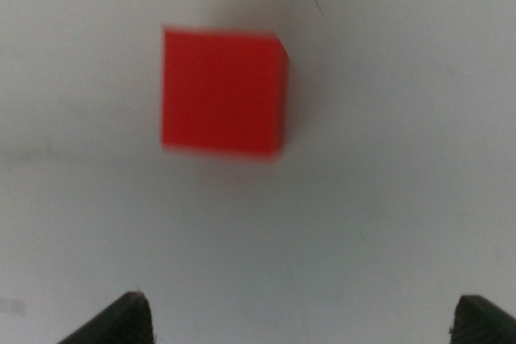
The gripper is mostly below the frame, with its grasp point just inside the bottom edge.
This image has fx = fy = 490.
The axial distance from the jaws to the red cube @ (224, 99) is 9.8 cm.
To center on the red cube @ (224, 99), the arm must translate left.
